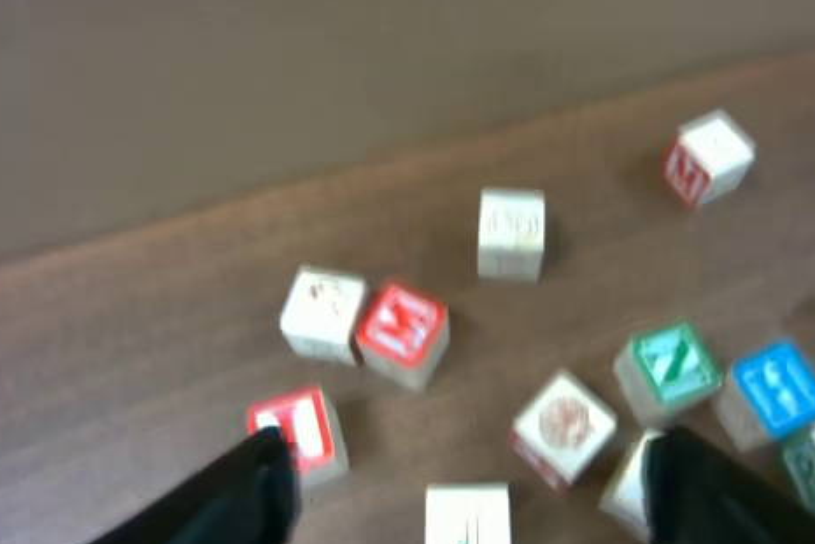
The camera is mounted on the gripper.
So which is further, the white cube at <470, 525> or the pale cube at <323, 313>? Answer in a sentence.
The pale cube is deeper.

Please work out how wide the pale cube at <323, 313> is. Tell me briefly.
Somewhere near 3.2 cm.

